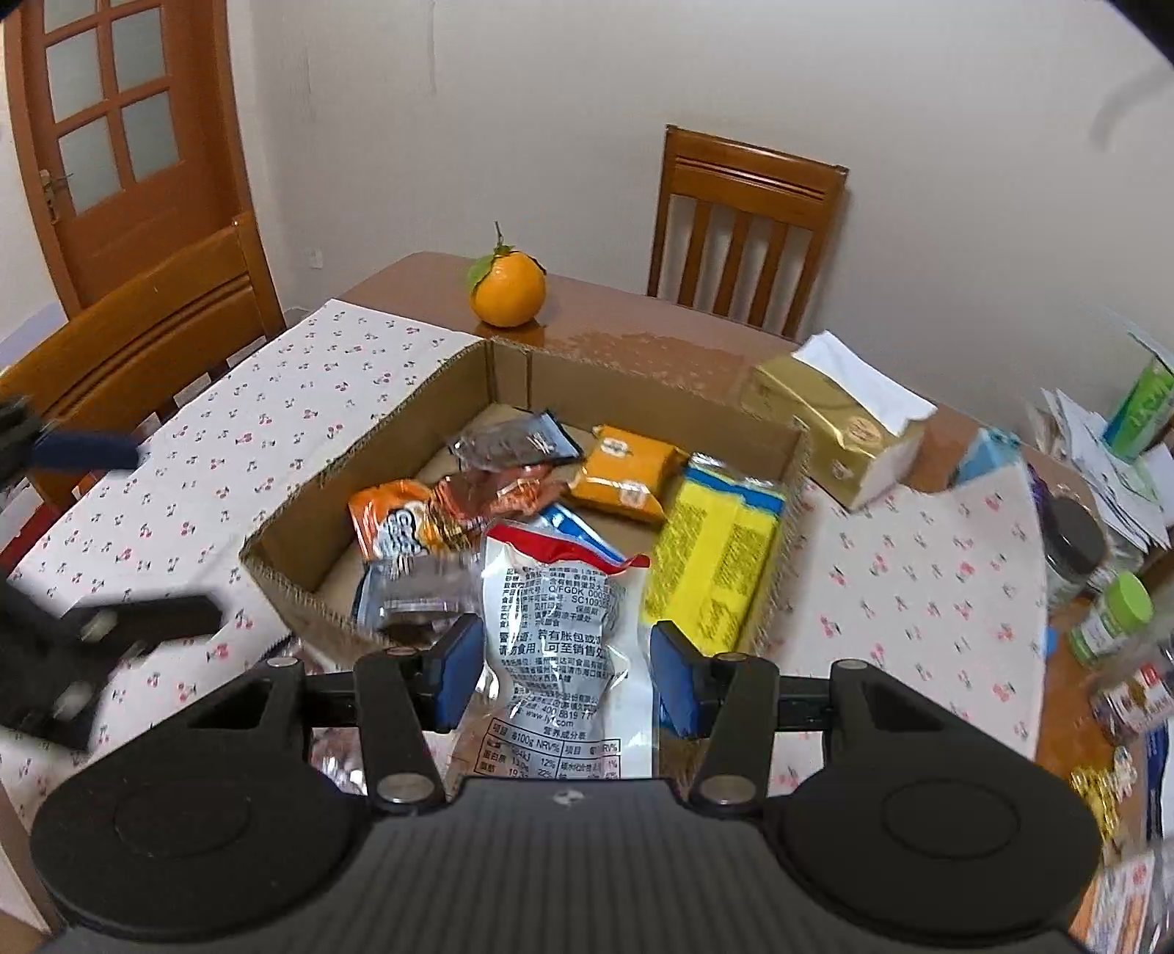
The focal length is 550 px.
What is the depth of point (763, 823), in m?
0.052
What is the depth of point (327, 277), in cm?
174.1
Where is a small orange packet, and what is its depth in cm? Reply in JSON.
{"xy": [623, 481], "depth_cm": 34.5}
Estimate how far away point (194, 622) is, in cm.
13.6
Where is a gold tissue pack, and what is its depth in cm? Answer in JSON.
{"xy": [828, 426], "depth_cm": 37.5}
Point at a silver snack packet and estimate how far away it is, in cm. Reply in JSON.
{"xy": [562, 632], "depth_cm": 13.0}
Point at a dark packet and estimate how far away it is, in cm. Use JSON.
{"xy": [514, 441], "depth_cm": 38.0}
